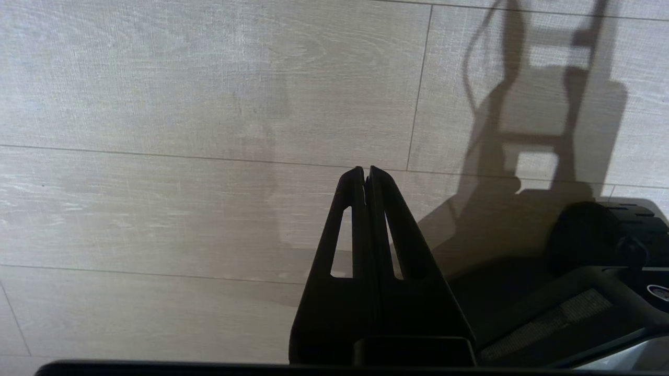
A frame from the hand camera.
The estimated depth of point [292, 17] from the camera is 15.0 in.
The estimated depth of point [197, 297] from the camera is 21.6 in.
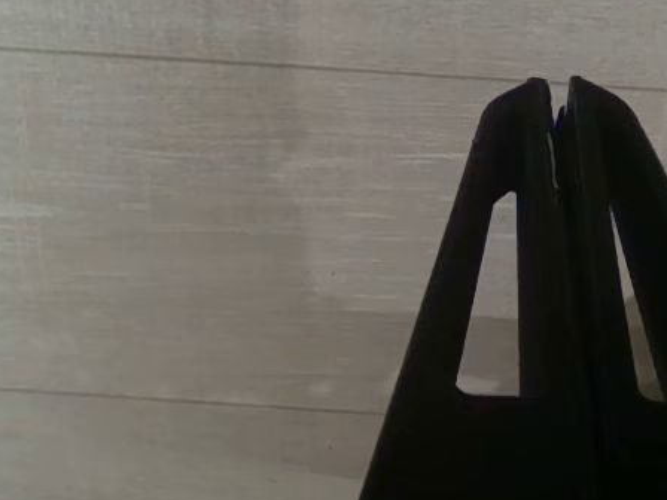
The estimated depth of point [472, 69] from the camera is 17.2 in.
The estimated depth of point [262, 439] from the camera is 22.3 in.
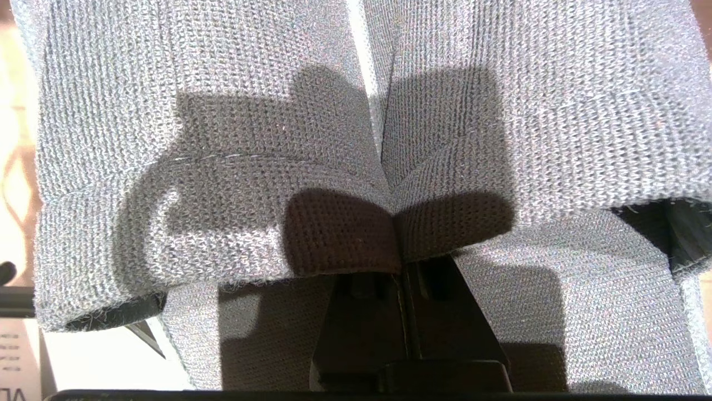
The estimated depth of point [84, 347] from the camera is 11.9 in.
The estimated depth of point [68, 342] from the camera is 11.9 in.
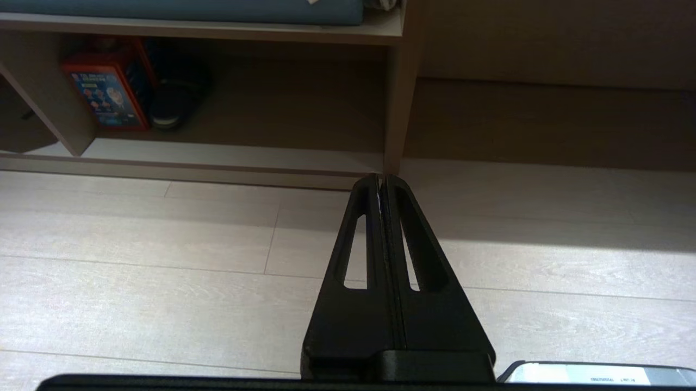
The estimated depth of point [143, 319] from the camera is 29.0 in.
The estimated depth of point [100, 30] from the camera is 24.9 in.
